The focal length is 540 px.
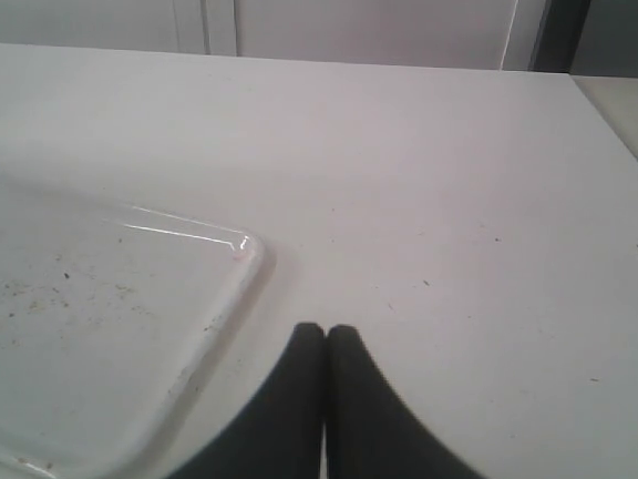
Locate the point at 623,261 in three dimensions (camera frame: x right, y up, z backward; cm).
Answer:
(21.9, -1.5, -39.5)

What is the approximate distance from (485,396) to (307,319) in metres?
0.112

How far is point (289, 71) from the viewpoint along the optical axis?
0.666 m

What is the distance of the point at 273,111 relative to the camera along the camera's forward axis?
22.63 inches

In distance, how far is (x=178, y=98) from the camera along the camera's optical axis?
597 millimetres

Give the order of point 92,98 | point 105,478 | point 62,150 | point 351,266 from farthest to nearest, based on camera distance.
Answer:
point 92,98 → point 62,150 → point 351,266 → point 105,478

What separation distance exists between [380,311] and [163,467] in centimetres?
15.3

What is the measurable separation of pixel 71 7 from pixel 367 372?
3.487 feet

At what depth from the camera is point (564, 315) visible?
1.149ft

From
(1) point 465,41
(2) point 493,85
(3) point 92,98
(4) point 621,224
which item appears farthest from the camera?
(1) point 465,41

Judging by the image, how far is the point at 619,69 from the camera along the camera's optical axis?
3.088 feet

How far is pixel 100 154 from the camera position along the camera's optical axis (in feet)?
1.623

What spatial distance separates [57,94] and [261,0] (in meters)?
0.438

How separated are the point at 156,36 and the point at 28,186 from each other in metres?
0.612

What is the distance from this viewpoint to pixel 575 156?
514mm

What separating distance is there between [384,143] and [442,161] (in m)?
0.059

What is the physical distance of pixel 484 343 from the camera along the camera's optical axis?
330mm

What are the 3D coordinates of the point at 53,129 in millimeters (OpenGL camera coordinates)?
(-256, 107, -531)

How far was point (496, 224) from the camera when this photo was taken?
0.426m

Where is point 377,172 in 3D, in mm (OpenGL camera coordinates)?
(52, 60, -483)

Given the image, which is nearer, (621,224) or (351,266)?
(351,266)

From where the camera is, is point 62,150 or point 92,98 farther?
point 92,98

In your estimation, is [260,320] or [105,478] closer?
[105,478]
